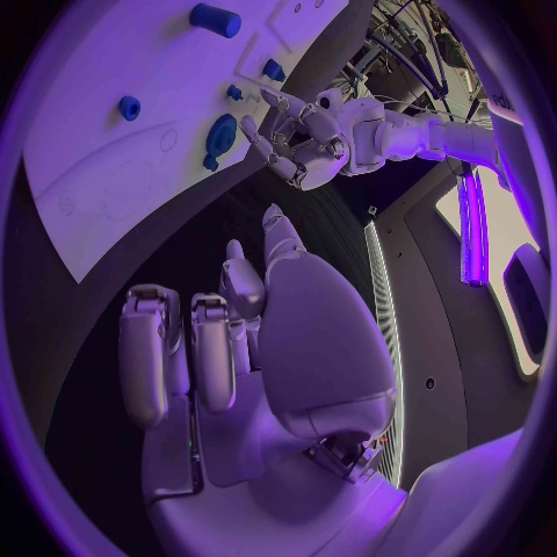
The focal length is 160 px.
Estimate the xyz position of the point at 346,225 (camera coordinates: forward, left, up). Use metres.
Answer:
(2.043, -1.027, 0.593)

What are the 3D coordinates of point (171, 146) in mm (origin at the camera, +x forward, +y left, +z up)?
(137, 122, 124)

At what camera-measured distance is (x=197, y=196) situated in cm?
30.8

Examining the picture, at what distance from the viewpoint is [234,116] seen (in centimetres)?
20.1

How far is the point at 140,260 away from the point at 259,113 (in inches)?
12.62

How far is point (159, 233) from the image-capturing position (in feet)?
0.80

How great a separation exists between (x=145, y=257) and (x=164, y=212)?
2.94 inches

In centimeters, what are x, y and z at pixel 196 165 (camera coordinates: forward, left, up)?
(20.8, 12.4, 14.4)

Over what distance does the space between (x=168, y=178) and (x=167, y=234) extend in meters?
0.13

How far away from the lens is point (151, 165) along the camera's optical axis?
12.7cm

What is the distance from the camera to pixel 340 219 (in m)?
1.95

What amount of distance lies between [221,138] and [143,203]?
0.14 metres

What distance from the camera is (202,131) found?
166 mm

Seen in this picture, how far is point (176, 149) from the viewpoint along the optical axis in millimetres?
148

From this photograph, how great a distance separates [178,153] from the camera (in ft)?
0.51

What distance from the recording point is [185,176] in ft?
0.66
